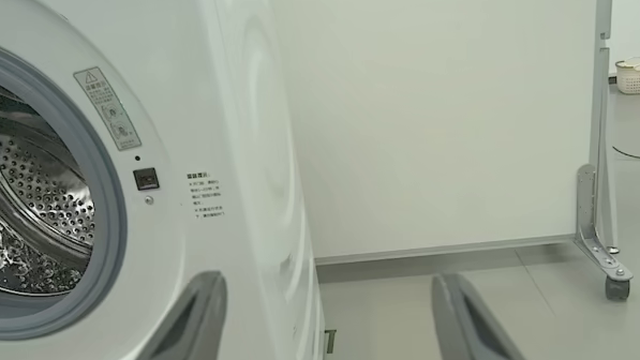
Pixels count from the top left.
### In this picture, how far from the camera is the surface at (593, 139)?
114.2 centimeters

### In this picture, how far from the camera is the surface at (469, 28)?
109.4 centimeters

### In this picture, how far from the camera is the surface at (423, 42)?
110.4 centimeters

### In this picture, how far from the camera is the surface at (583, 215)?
118.5 centimeters

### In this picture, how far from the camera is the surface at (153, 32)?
47.9 centimeters

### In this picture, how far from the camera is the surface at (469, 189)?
118.1 centimeters

